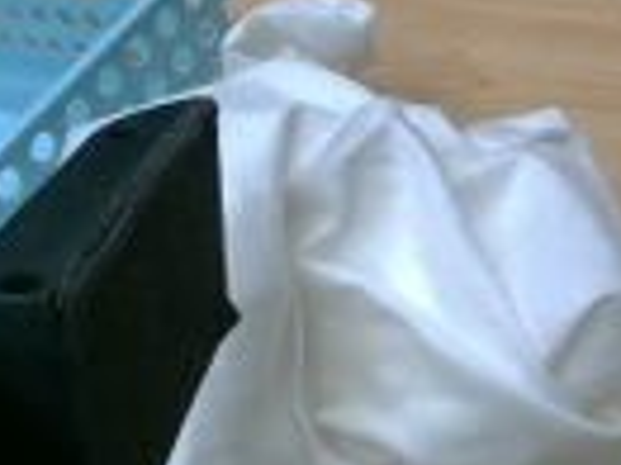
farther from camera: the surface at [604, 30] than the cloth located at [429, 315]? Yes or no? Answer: yes
